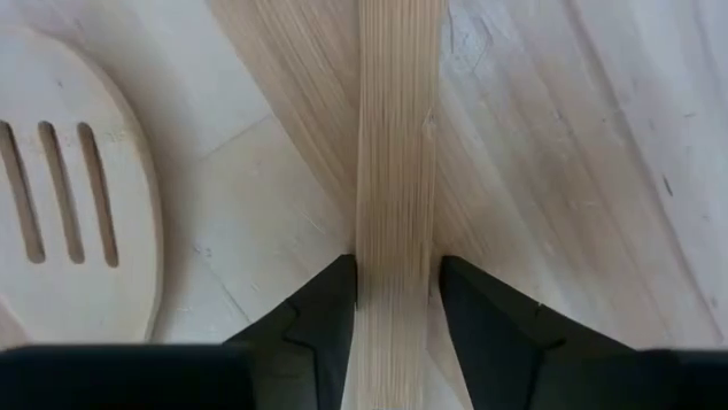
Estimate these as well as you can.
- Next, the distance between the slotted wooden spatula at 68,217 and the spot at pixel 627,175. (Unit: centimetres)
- About 13.1 cm apart.
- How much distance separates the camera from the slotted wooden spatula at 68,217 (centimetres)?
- Close to 9.2 cm.
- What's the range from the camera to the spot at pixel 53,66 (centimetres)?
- It's about 8.1 cm away.
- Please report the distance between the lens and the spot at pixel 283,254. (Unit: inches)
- Looks like 3.5 in.
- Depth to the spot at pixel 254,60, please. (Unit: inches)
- The camera is 3.0 in from the spot at pixel 254,60.
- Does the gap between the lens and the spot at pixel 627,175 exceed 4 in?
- no
